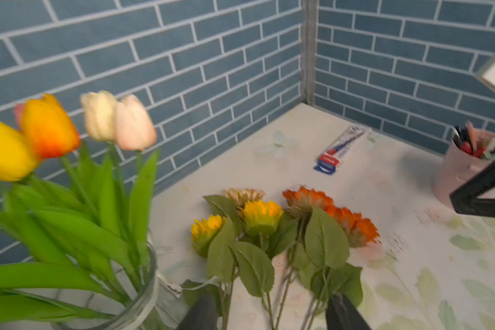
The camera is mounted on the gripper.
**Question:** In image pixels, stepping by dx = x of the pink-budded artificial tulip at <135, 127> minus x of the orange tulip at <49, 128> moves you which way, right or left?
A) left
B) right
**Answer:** B

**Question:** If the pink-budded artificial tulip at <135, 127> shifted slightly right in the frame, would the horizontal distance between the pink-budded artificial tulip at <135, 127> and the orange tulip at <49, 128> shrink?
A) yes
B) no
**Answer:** B

